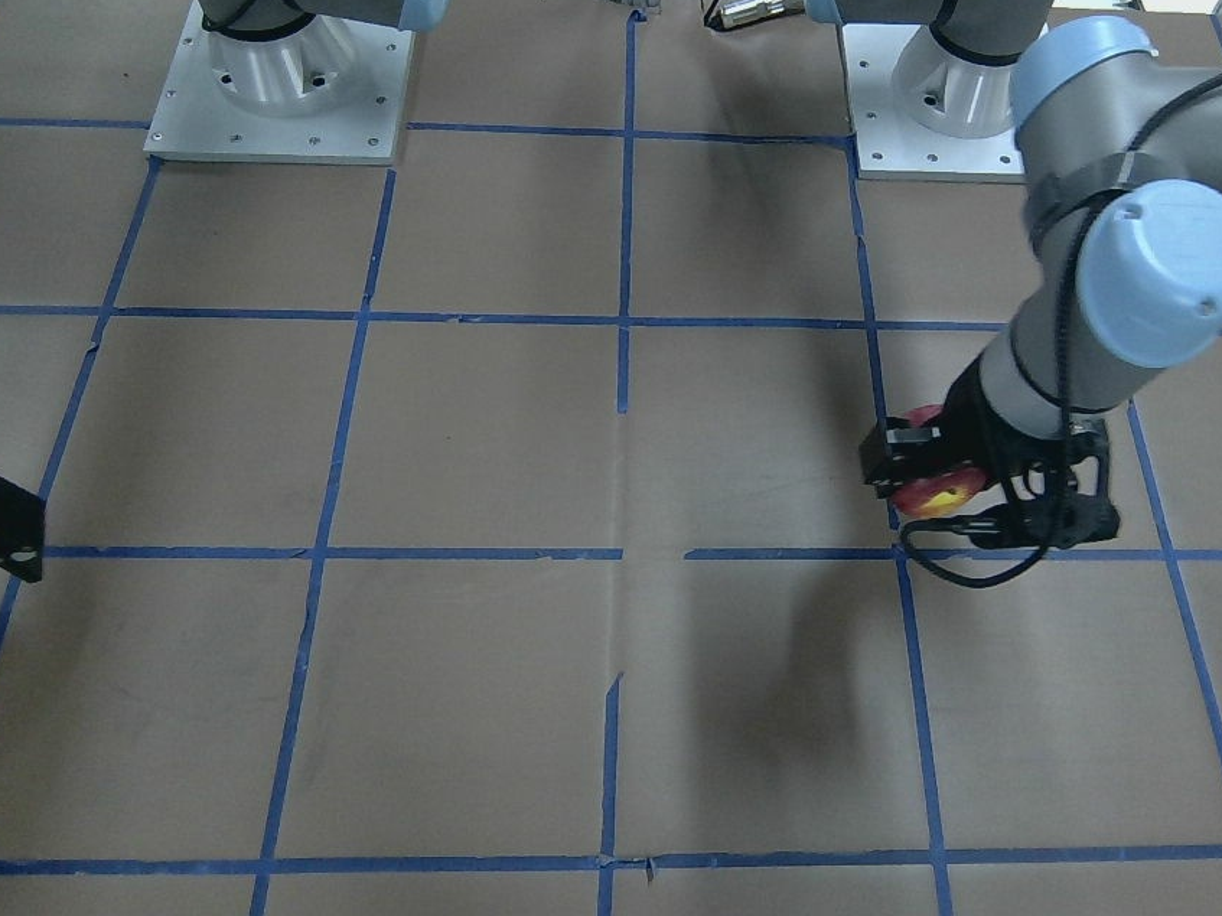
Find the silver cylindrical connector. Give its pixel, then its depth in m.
(772, 2), 1.179 m
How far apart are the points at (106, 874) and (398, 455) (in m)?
0.374
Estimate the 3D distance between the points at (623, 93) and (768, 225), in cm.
23.5
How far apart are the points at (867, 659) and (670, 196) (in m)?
0.511
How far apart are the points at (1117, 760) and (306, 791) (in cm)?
62.0
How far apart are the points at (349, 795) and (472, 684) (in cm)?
11.6
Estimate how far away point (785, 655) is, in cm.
81.7
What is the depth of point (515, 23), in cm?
116.2
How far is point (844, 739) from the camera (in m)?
0.787
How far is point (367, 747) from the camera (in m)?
0.767
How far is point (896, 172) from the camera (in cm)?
52.8
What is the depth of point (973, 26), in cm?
99.7
